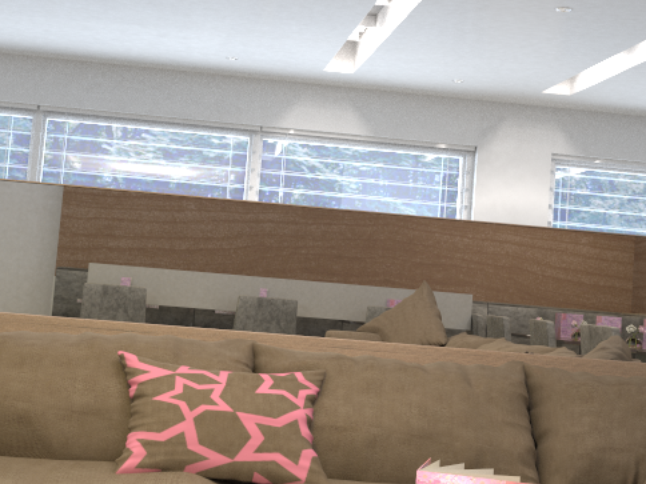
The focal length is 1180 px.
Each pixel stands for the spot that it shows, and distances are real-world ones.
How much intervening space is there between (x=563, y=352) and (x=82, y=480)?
1.30m

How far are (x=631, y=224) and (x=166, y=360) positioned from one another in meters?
7.99

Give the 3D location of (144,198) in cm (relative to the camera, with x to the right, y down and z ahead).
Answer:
(-44, -11, 288)

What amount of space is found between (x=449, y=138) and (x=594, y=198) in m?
1.37

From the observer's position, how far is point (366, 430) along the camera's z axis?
2565 mm

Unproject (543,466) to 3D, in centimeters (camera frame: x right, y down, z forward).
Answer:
(49, 50, 267)

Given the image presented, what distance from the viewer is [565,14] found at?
671 cm

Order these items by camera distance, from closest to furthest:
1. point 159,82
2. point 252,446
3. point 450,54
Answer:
1. point 252,446
2. point 450,54
3. point 159,82

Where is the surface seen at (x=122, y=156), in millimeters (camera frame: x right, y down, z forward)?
(-1599, -680, 9316)

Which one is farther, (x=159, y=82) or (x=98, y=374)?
(x=159, y=82)

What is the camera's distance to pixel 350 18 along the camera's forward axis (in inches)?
283

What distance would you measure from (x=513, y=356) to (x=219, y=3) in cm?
454

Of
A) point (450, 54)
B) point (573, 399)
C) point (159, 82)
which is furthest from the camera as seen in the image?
point (159, 82)

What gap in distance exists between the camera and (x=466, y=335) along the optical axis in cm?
298

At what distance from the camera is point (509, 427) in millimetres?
2656

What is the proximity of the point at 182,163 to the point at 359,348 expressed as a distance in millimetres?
6733

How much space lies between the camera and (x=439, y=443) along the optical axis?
2591 millimetres

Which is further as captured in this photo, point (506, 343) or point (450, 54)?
point (450, 54)

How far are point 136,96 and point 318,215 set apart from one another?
6624 millimetres

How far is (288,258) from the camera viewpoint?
292 centimetres

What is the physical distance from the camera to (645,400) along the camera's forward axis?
2732 millimetres

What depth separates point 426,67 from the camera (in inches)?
335
